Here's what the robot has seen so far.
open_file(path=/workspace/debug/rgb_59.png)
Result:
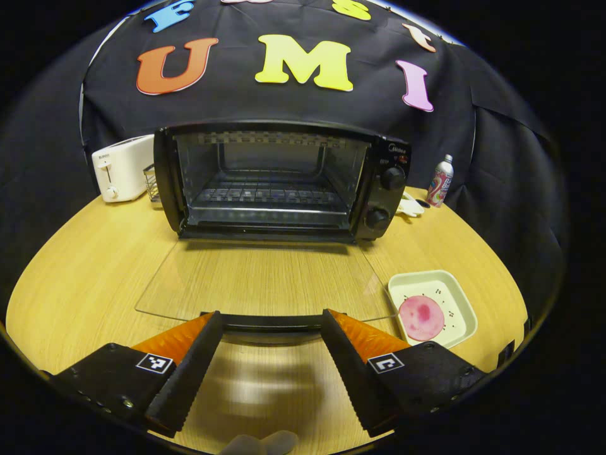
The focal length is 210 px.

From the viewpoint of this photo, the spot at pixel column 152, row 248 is 242 mm away.
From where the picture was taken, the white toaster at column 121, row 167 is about 275 mm away.
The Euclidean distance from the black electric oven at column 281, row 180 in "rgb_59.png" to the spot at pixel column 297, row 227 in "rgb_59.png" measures 164 mm.
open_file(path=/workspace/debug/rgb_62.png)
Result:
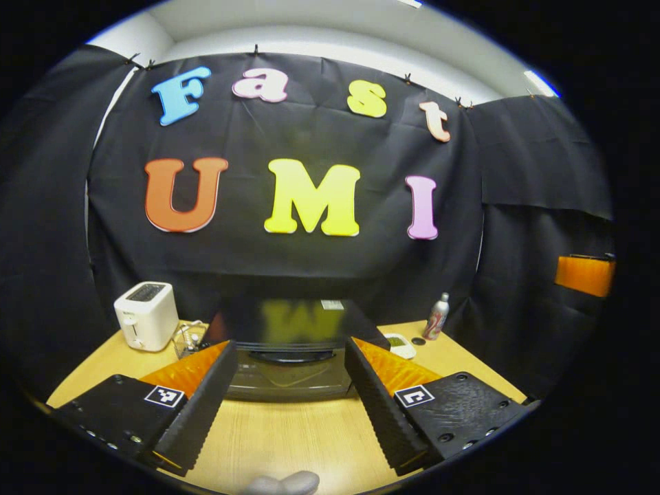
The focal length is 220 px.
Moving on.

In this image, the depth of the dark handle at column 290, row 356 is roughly 290 mm.
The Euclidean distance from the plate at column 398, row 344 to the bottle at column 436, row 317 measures 154 mm.
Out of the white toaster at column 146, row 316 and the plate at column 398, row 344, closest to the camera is the white toaster.
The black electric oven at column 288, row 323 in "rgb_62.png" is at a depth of 374 mm.
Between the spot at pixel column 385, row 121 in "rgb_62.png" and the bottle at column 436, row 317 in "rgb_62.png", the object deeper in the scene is the spot at pixel column 385, row 121 in "rgb_62.png".
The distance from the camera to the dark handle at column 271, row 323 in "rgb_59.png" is 152 mm.
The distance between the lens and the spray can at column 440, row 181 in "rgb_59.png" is 475 mm.
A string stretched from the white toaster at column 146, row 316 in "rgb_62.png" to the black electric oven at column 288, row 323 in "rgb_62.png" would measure 334 mm.
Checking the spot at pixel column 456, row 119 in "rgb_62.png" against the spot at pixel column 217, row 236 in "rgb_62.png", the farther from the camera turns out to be the spot at pixel column 456, row 119 in "rgb_62.png".
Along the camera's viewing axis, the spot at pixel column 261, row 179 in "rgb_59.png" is 392 mm out.
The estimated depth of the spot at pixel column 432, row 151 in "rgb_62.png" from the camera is 847 mm.
